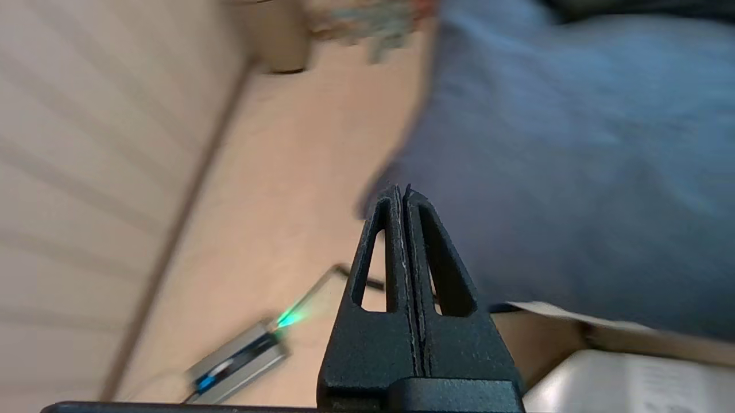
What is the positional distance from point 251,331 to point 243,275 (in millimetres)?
165

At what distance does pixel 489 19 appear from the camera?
410 millimetres

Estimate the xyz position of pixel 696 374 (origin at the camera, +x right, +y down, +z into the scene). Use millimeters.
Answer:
(503, 249, 565)

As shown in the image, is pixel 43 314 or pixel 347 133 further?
pixel 347 133

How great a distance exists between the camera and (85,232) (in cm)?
79.8

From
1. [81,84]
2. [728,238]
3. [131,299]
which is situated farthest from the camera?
[131,299]

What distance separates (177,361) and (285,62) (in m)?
0.906

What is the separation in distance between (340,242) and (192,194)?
0.460 m

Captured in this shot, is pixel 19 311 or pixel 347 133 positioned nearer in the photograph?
pixel 19 311

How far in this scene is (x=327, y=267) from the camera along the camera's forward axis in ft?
3.348

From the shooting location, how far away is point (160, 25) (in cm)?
83.3

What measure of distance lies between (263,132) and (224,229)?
0.341 metres

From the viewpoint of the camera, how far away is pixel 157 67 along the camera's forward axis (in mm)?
854

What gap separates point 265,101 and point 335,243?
1.860 feet

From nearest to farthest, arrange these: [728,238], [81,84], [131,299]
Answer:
[728,238] → [81,84] → [131,299]

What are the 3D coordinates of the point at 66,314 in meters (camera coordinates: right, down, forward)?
(-0.656, 0.223, 0.805)

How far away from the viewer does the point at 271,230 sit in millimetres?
1089

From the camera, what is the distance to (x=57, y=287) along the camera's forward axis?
77.0 cm

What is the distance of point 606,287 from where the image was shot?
1.328 ft

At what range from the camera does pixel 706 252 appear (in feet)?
1.106

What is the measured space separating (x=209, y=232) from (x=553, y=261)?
38.33 inches

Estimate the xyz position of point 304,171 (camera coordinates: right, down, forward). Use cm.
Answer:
(-19.5, -12.3, 114.4)
